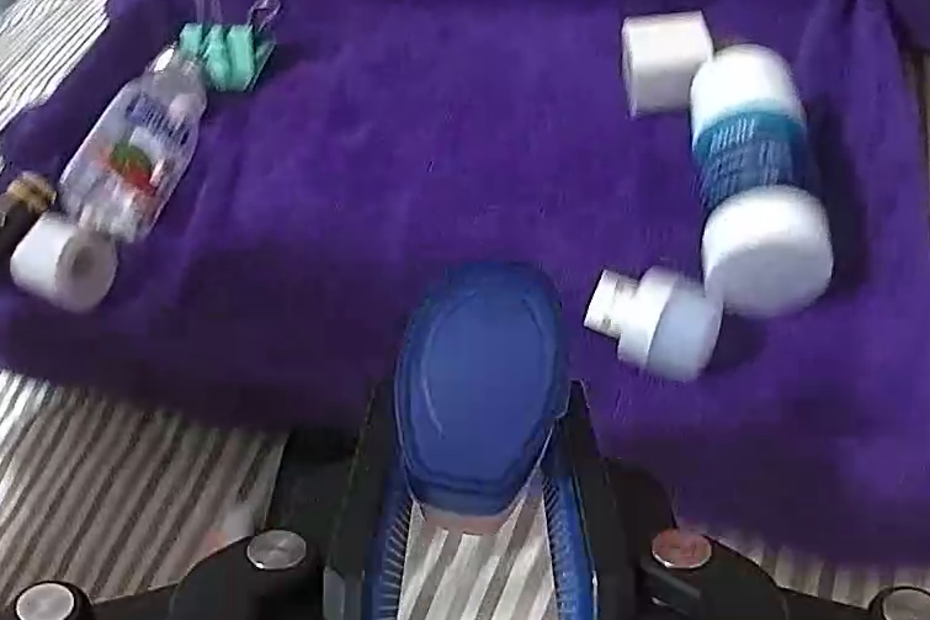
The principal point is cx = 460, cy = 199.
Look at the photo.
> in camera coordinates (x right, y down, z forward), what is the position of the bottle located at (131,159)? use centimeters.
[-13.1, -1.9, 26.4]
